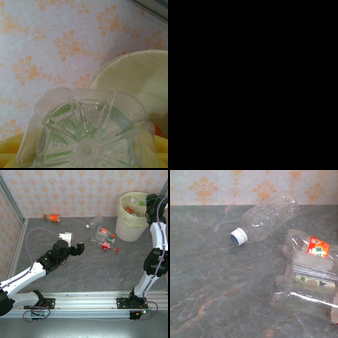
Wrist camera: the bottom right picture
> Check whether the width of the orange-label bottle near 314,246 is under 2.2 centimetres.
no
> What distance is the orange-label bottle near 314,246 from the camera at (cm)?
45.6 centimetres from the camera.
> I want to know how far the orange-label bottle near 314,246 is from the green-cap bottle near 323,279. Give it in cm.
approx 7.5 centimetres
